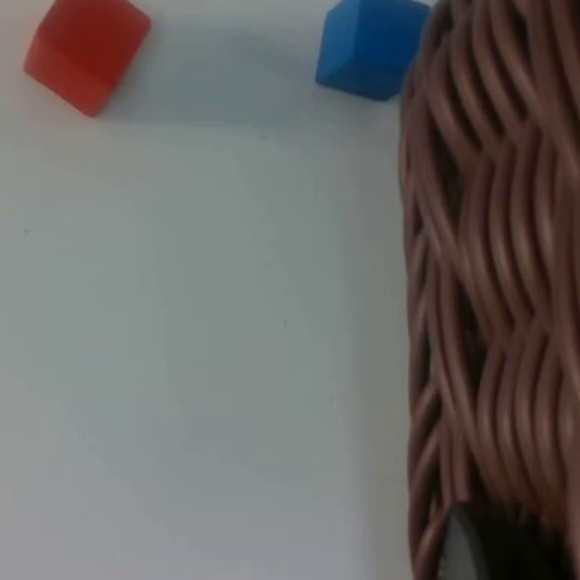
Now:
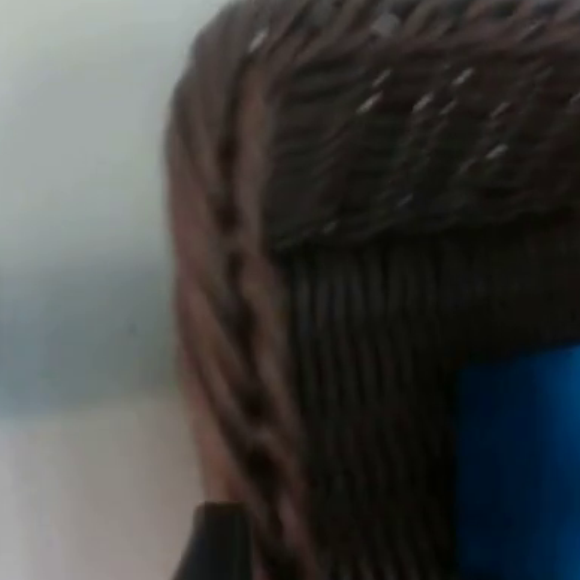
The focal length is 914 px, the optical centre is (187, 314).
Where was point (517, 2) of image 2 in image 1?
out of view
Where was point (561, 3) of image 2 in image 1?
out of view
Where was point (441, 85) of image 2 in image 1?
out of view
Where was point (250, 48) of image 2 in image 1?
out of view
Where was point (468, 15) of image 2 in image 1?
out of view
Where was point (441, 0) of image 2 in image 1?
out of view
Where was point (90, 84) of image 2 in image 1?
out of view
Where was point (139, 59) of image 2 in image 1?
out of view
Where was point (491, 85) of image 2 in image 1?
out of view
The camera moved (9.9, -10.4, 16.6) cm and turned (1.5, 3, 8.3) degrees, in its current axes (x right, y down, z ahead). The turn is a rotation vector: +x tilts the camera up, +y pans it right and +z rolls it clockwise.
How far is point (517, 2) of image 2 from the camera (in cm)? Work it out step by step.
Match in image 1: out of view, so can't triangulate
Estimated depth ≈ 18.7 cm
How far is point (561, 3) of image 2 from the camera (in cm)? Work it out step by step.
Match in image 1: out of view, so can't triangulate
Estimated depth ≈ 19.1 cm
